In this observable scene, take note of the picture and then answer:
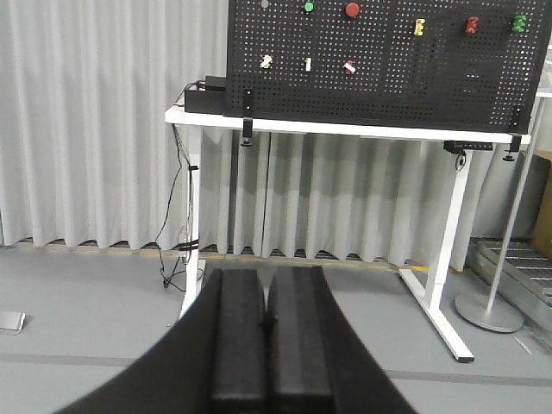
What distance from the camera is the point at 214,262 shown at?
7.102 ft

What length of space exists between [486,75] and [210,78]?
871 millimetres

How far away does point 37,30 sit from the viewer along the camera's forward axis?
1.927 metres

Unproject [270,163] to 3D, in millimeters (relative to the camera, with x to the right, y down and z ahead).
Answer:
(16, -122, 2075)

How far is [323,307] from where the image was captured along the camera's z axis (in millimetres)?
98

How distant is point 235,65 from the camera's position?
128.9 cm

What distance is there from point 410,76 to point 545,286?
119.8cm

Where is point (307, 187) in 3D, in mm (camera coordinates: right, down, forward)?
(206, -3, 2161)

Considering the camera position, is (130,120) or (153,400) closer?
(153,400)

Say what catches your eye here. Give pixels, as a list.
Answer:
- red knob [353, 9]

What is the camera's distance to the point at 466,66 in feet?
4.357

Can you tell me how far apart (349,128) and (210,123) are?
1.442ft

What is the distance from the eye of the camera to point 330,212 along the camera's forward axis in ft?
7.306

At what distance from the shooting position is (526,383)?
1496 millimetres

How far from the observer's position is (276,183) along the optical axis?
212.0 centimetres

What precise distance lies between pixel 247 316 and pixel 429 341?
182.4 cm

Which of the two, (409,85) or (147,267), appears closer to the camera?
(409,85)

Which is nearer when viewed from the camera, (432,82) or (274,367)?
(274,367)
